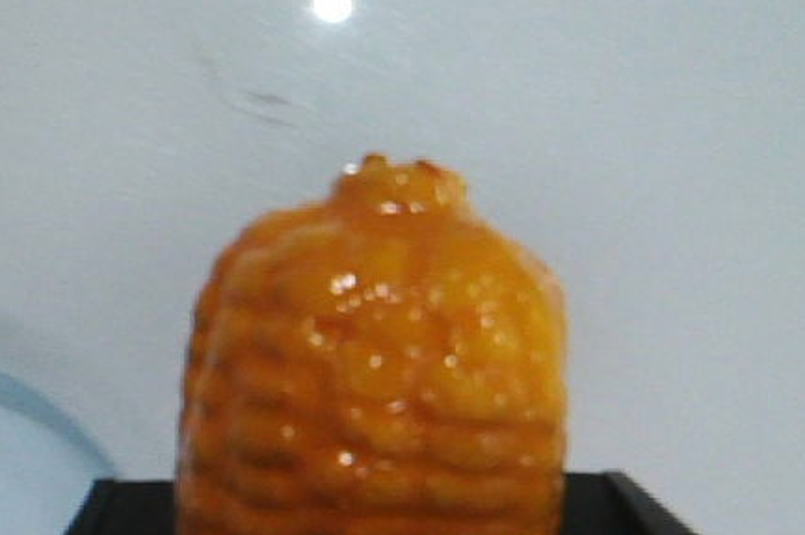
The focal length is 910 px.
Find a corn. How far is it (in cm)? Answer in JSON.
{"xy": [374, 430], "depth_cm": 8.3}
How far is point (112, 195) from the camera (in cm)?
27.3
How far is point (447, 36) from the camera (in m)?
0.281
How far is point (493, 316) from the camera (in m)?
0.088
